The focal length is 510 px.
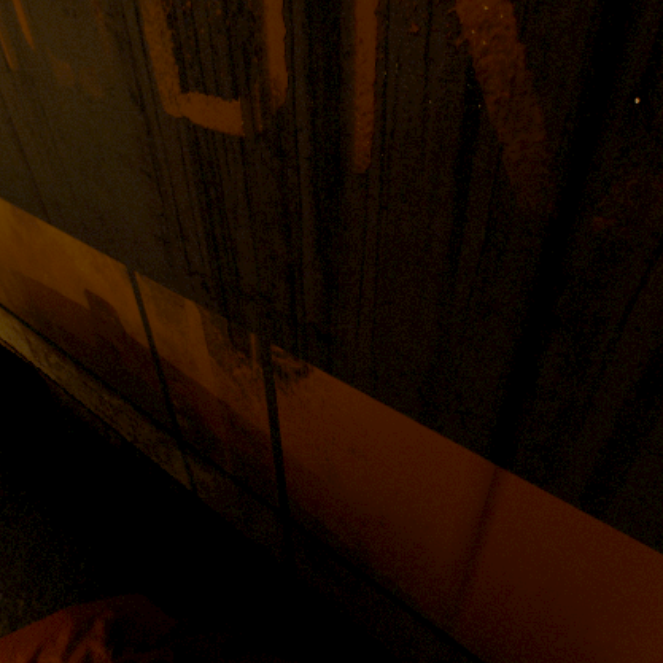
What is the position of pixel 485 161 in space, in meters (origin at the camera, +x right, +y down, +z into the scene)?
(0.29, -0.32, 0.94)

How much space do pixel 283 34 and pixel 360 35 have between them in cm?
20

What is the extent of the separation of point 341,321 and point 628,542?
89 cm

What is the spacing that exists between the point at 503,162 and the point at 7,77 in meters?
2.01

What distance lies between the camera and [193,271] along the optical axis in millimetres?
1826

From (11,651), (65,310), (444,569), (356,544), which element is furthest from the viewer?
(65,310)

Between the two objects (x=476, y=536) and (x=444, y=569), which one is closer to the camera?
(x=476, y=536)

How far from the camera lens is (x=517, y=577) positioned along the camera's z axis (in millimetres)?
1464

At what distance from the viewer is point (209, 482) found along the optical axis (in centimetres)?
281

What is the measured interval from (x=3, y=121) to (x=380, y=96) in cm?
196

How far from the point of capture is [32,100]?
1.99 metres

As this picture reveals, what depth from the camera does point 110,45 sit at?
152 cm

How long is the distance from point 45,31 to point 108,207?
0.58m

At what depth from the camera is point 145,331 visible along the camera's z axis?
236 cm

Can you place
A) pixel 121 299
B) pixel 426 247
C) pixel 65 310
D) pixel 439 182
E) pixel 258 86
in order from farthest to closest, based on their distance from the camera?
pixel 65 310
pixel 121 299
pixel 258 86
pixel 426 247
pixel 439 182

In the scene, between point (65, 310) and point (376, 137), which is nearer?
point (376, 137)

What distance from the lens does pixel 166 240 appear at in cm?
185

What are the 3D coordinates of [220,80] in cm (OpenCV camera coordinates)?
(-27, -62, 129)

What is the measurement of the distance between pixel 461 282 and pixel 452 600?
126cm

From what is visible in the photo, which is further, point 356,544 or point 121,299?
point 121,299

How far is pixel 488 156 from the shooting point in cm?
93

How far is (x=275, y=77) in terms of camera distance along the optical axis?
3.84 feet

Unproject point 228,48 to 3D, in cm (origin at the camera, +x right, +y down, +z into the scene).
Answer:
(-24, -66, 123)
